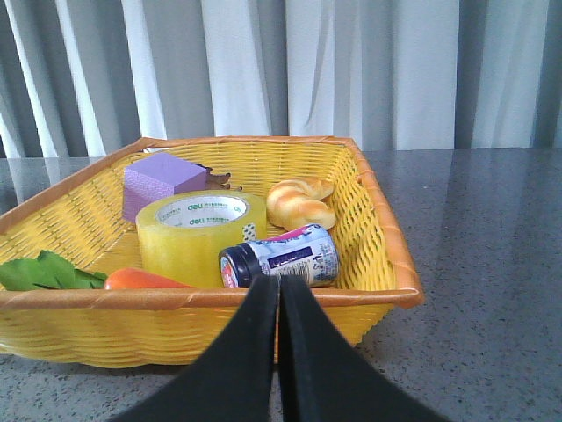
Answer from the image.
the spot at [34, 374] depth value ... 278 millimeters
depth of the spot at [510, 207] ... 498 millimeters
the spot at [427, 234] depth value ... 441 millimeters
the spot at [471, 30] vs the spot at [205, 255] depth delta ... 347 millimeters
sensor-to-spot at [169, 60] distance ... 726 millimeters
